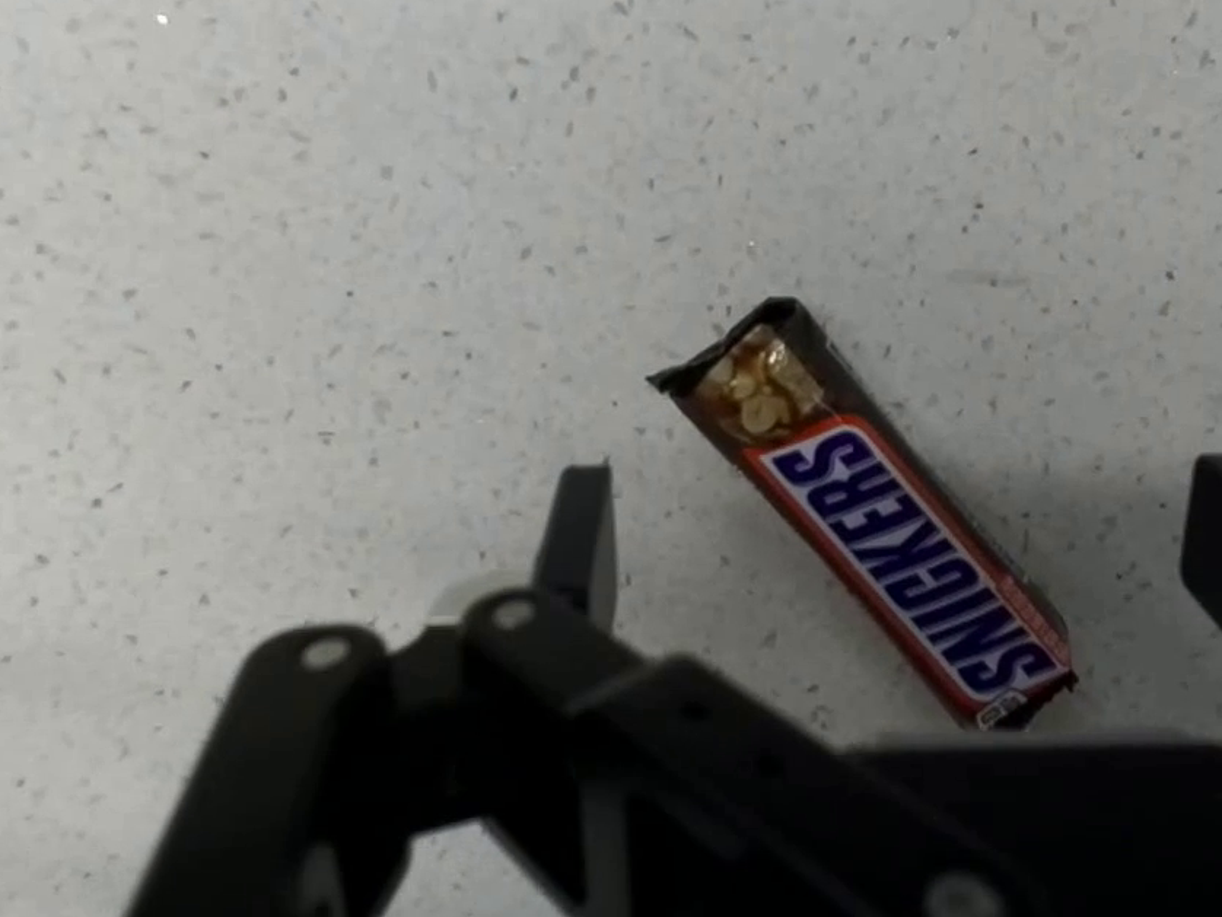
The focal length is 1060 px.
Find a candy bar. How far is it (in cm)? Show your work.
Location: (770, 395)
Edges: (722, 339), (1049, 696)
Size in pixels = √((1049 − 722)² + (696 − 339)²) = 484 px
Physical size ≈ 10.7 cm
Depth = focal length × physical size ÷ size in pixels = 1060 × 10.7 ÷ 484 = 23.4 cm
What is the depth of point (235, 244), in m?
0.238
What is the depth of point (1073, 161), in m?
0.232
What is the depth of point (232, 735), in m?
0.094
